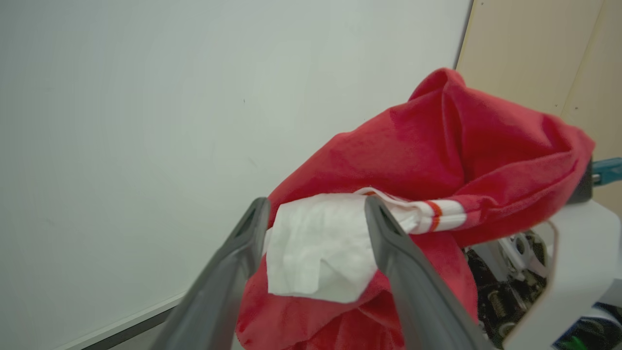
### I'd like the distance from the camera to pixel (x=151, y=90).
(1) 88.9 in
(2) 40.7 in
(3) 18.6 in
(3) 18.6 in

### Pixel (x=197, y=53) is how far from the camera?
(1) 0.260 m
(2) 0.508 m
(2) 0.508 m

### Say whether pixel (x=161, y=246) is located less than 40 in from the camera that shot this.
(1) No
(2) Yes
(2) Yes

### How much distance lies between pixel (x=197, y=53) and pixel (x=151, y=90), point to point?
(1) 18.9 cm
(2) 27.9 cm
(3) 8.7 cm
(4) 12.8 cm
(4) 12.8 cm

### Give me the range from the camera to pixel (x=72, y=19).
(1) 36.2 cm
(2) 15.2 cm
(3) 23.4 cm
(1) 36.2 cm

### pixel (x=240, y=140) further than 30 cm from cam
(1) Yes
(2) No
(1) Yes

